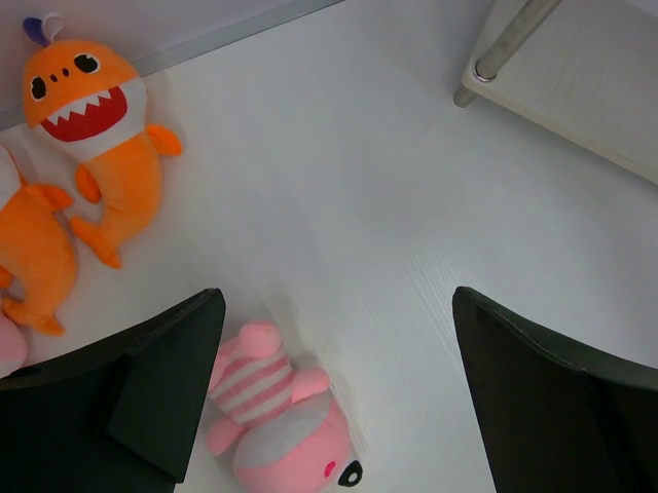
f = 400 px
Q: Is the orange shark toy at pixel (83,92)'s pixel x-coordinate greater than half the image width?
A: no
Q: To push the orange shark toy at pixel (83,92) off the farther of the photo's left and right edges, which side of it do I poke, right or left?
A: left
Q: If you read the image row by row starting at the bottom edge, which of the pink plush at pixel (286,420) or the orange shark toy at pixel (83,92) comes up first?
A: the pink plush
Q: Suppose you tipped the photo onto its side so its top edge faced right. Which of the pink plush at pixel (286,420) or the orange shark toy at pixel (83,92) would sit nearer the right edge?
A: the orange shark toy
